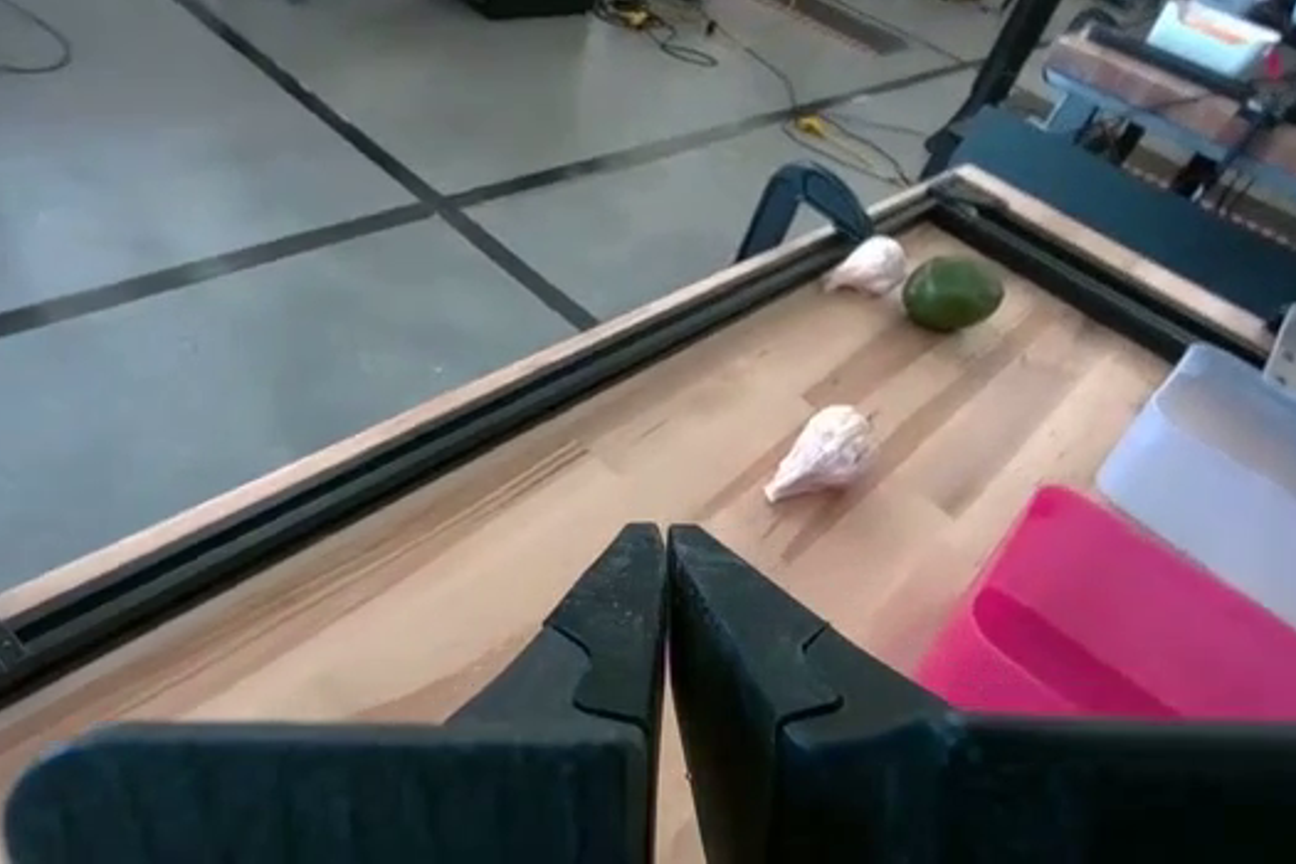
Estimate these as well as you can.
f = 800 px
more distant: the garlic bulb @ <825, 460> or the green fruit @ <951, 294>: green fruit
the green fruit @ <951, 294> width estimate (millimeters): 67
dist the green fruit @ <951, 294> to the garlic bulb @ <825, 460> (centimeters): 22.5
